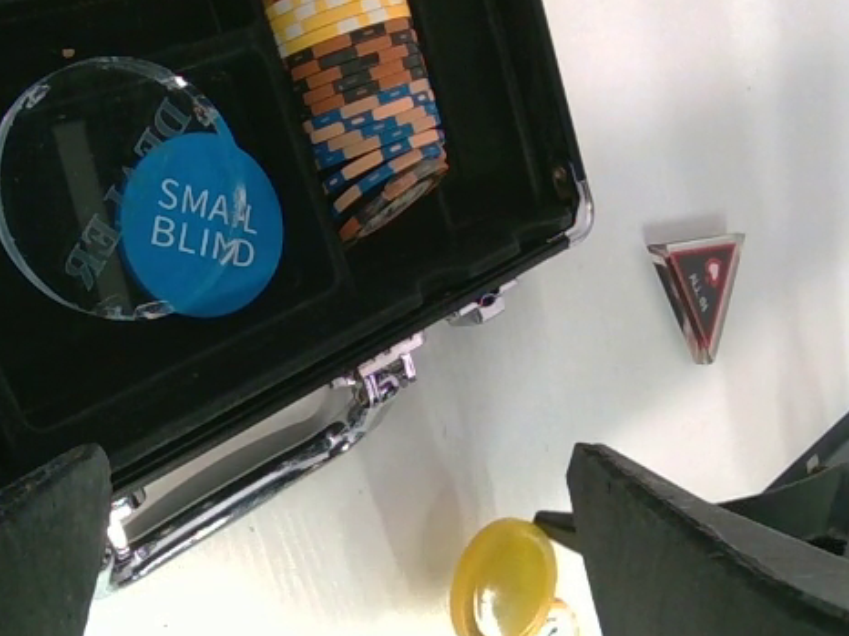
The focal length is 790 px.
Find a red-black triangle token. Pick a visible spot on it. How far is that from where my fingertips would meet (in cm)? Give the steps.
Where the fingertips would meet: pixel (340, 460), depth ≈ 14.9 cm
Red-black triangle token: pixel (695, 265), depth ≈ 36.6 cm
Ahead = object depth − fingertip depth = 36.6 − 14.9 = 21.7 cm
Right of the fingertips ≈ 16.4 cm
Down from the fingertips ≈ -6.6 cm
Total distance = √(ahead² + right² + down²) = √(21.7² + 16.4² + (-6.6)²) = 28.0 cm
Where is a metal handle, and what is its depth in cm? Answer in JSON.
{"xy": [137, 554], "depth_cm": 21.4}
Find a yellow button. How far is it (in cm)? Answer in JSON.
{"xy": [507, 569], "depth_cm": 27.0}
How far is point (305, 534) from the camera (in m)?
0.256
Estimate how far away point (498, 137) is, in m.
0.269
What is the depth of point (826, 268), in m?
0.463
